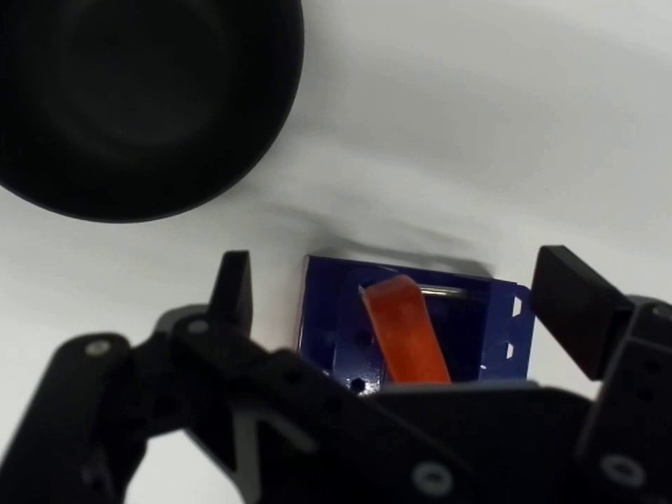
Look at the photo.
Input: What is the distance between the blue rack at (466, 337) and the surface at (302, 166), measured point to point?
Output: 16.1 centimetres
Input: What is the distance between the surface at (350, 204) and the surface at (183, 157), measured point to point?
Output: 11.7 centimetres
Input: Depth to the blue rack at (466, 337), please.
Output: 34.0 centimetres
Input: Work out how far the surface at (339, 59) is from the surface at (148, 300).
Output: 21.4 centimetres
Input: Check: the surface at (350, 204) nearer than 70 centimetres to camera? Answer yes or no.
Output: yes
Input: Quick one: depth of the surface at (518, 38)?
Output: 37.1 centimetres
